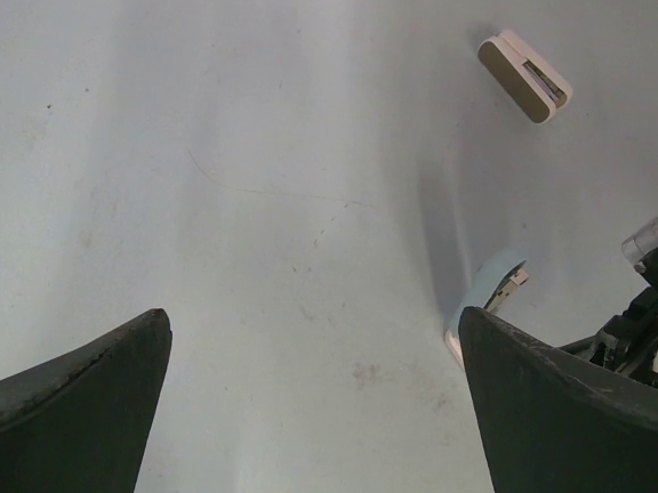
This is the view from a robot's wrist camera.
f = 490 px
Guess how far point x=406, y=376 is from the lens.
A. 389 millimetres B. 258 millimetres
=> A. 389 millimetres
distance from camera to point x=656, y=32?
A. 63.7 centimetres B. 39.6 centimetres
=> A. 63.7 centimetres
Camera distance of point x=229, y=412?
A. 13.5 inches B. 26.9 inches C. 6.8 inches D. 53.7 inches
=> A. 13.5 inches
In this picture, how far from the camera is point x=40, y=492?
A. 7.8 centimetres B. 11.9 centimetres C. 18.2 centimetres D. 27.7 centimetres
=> A. 7.8 centimetres
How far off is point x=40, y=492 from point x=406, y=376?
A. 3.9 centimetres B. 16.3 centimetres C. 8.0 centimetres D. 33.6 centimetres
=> D. 33.6 centimetres
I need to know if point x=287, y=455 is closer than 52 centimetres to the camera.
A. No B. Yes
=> B. Yes
